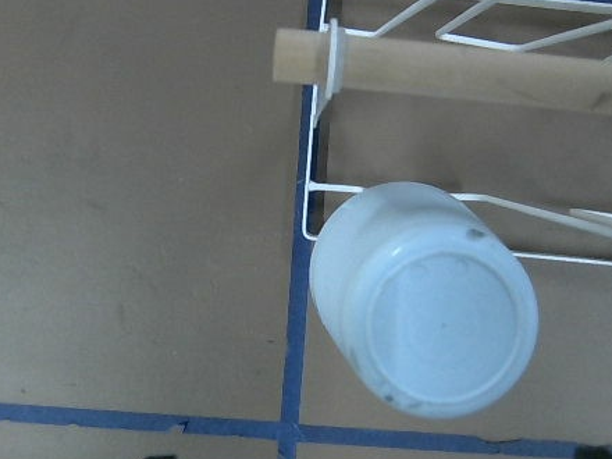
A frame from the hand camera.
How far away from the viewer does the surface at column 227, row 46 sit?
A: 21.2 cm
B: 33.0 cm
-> B
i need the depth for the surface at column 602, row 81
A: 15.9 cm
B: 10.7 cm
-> A
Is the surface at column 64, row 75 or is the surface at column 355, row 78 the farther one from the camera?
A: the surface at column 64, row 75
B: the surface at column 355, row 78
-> A
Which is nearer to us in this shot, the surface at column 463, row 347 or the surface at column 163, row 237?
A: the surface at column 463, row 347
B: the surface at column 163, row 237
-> A
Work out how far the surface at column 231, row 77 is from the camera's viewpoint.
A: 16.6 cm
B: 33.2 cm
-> B
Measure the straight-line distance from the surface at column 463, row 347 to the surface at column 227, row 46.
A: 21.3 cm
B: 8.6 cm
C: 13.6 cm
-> A
